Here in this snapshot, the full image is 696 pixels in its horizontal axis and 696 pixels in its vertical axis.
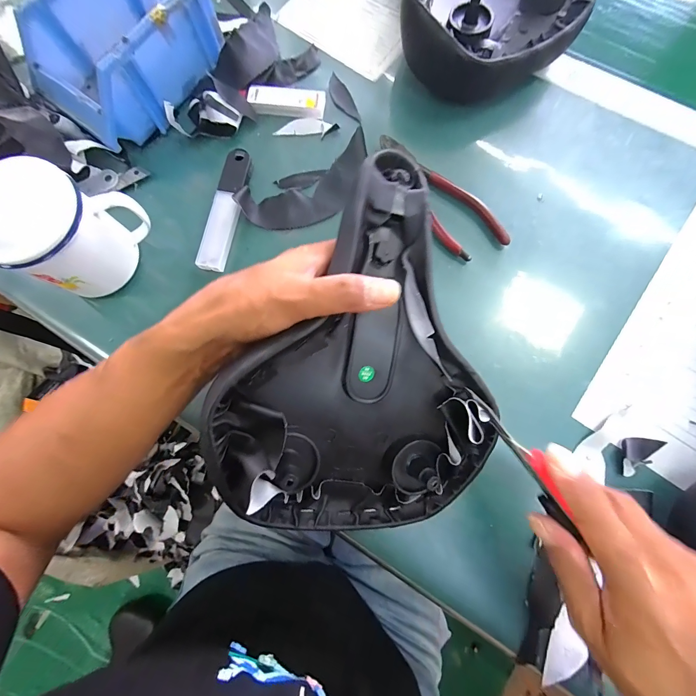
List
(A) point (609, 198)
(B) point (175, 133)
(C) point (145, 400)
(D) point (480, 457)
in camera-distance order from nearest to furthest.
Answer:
(C) point (145, 400) → (D) point (480, 457) → (A) point (609, 198) → (B) point (175, 133)

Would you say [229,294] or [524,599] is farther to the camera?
[524,599]

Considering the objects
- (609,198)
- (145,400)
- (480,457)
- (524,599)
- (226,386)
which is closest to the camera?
(226,386)

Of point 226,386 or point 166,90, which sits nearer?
point 226,386

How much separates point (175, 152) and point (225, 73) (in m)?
0.10

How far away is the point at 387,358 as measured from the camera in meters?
0.21

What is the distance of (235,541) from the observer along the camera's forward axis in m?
0.40

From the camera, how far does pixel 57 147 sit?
0.32 m

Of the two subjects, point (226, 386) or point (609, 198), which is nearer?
point (226, 386)

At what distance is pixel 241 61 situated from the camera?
0.35 m

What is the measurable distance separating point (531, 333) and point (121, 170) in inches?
17.56

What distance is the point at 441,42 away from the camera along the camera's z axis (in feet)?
1.00

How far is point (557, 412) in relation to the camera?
0.29m

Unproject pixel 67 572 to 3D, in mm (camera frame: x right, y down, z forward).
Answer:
(-586, 469, 682)

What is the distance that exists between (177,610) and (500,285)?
473 mm

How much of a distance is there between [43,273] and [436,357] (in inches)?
12.14

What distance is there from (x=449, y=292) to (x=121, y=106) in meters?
0.36

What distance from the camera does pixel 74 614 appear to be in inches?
39.20

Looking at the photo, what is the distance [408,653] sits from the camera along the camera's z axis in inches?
13.54

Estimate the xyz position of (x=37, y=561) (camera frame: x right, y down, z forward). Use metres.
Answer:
(-0.209, 0.144, 0.219)

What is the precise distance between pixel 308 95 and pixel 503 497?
0.43 meters

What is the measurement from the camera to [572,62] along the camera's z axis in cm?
36.1

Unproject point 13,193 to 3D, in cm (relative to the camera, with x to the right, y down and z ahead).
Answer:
(-23.0, -10.6, 22.4)
